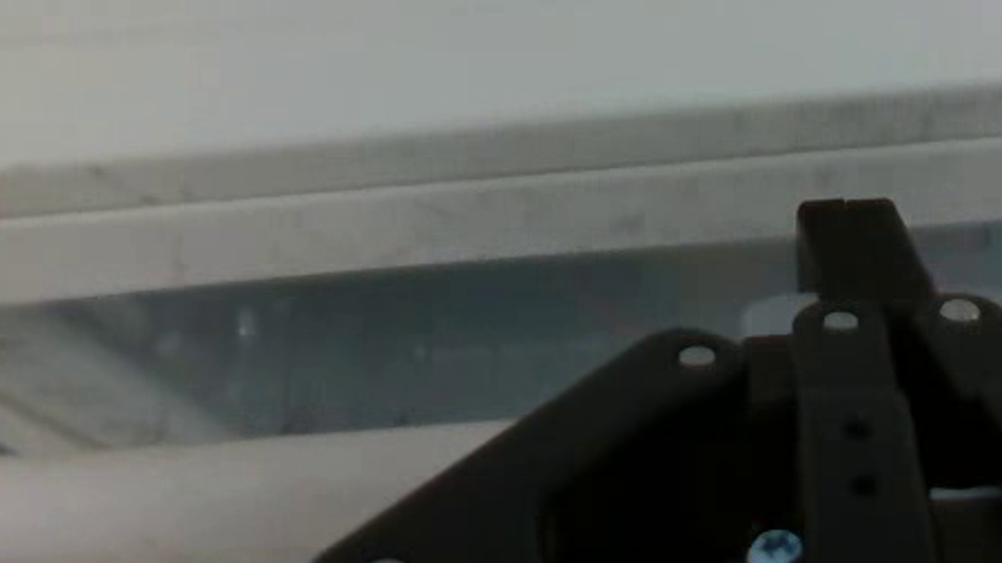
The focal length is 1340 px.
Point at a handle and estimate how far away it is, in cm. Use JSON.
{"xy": [160, 508], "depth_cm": 19.6}
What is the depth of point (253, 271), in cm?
23.5
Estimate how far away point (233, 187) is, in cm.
21.1
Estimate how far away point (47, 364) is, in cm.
28.5
